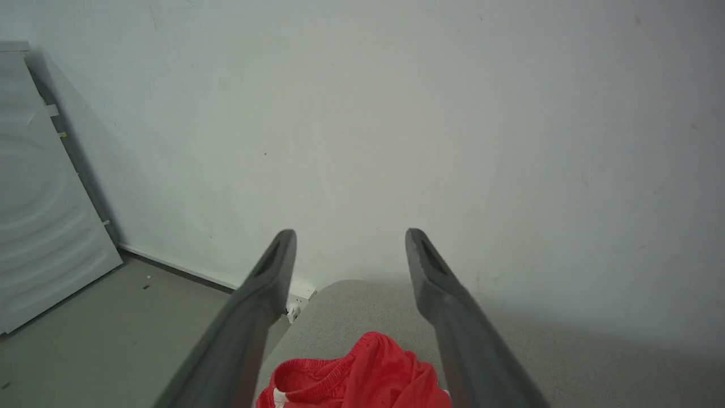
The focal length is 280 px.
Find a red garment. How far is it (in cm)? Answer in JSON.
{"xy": [363, 377], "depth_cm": 33.9}
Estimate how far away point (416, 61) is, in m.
0.453
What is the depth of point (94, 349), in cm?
90.3
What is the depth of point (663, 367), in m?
0.378
